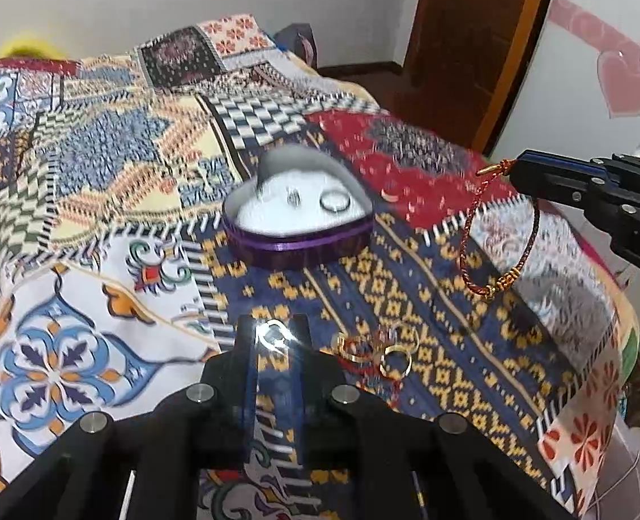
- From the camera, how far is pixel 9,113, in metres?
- Depth: 0.329 m.
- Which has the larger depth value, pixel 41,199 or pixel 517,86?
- Pixel 517,86, I'd say.
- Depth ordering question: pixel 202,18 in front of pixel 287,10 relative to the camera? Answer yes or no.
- yes
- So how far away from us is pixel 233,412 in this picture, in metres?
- Roughly 0.075 m from the viewpoint.
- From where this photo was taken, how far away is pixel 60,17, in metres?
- The camera is 0.739 m from pixel 60,17.
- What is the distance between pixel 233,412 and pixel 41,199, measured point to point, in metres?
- Roughly 0.291 m in a straight line.
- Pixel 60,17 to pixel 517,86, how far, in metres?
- Roughly 1.629 m in a straight line.
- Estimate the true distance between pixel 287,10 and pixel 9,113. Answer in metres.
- Around 1.403 m.
